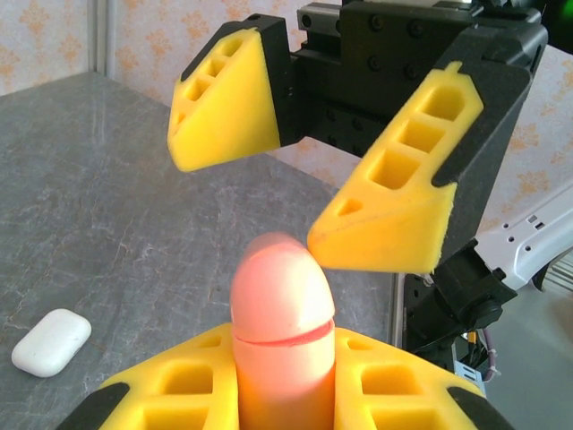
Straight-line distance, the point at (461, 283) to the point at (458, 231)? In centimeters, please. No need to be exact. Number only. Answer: 35
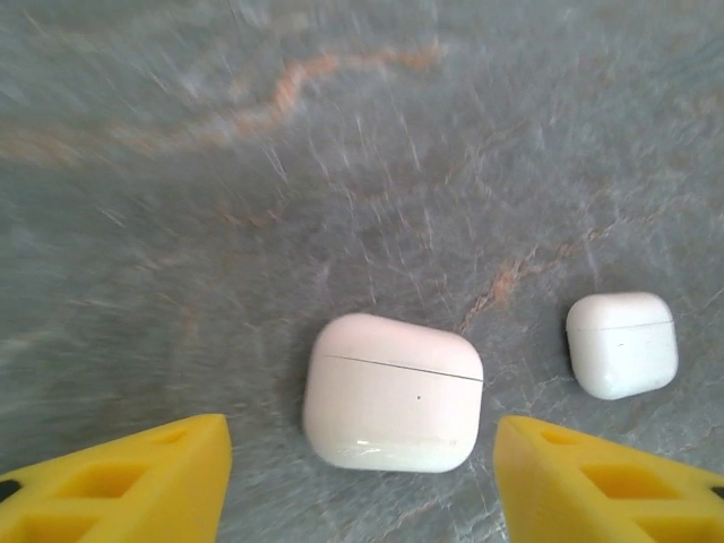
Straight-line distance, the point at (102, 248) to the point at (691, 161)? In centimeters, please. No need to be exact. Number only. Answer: 33
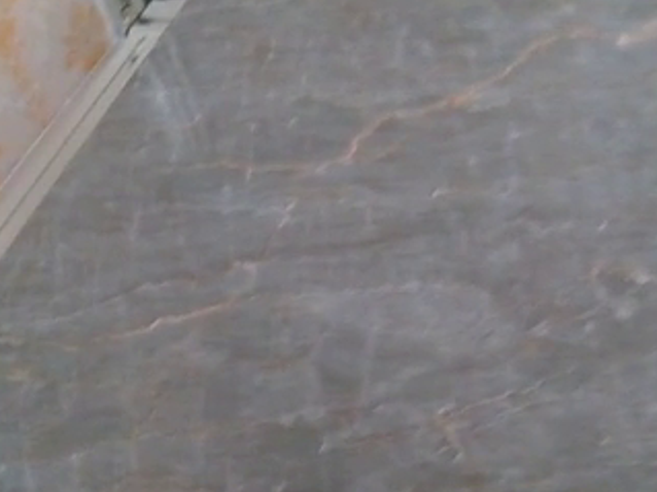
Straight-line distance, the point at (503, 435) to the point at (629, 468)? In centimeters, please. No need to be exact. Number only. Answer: 4
